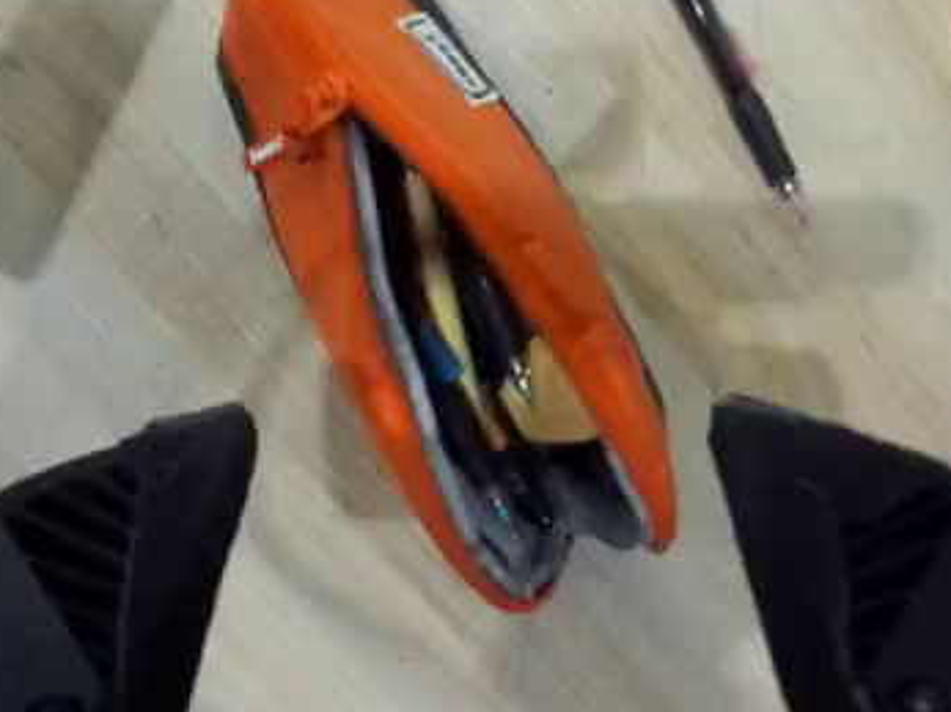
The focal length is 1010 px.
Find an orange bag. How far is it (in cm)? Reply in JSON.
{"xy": [364, 97], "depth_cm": 26.8}
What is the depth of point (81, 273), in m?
0.38
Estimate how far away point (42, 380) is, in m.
0.38
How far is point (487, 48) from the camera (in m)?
0.36
